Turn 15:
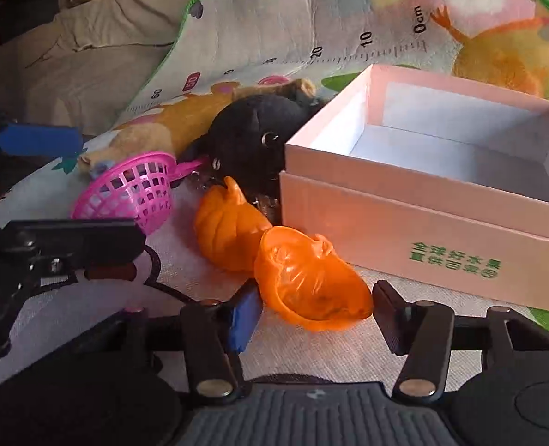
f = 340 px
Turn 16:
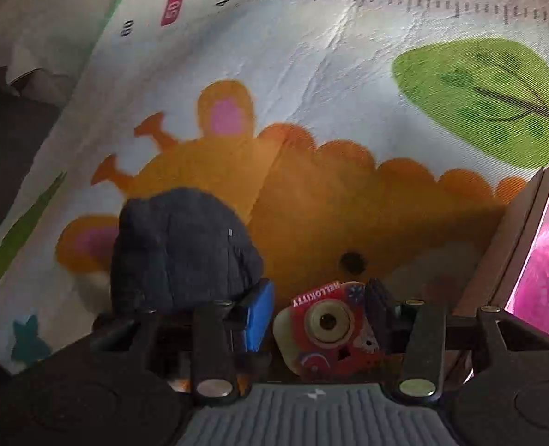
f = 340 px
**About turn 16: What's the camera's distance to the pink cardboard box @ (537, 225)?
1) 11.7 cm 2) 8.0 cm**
1) 11.7 cm

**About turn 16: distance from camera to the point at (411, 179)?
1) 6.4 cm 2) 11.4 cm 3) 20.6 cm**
3) 20.6 cm

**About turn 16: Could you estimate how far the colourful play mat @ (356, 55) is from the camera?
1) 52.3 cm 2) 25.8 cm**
2) 25.8 cm

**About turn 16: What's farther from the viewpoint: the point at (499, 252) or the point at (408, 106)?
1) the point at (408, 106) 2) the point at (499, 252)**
1) the point at (408, 106)

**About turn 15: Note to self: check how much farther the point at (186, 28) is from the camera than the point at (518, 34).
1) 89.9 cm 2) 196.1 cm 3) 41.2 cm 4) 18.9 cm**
3) 41.2 cm

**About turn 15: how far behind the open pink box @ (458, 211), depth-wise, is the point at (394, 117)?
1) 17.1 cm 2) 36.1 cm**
1) 17.1 cm

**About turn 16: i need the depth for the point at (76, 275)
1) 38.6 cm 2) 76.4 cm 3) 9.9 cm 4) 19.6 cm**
4) 19.6 cm

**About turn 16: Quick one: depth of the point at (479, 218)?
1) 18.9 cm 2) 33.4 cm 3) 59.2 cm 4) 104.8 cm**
1) 18.9 cm

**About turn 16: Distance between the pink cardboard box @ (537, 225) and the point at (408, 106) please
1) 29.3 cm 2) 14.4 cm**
2) 14.4 cm

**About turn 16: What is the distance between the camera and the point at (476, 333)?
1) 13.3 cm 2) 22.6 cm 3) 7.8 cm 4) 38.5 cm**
3) 7.8 cm

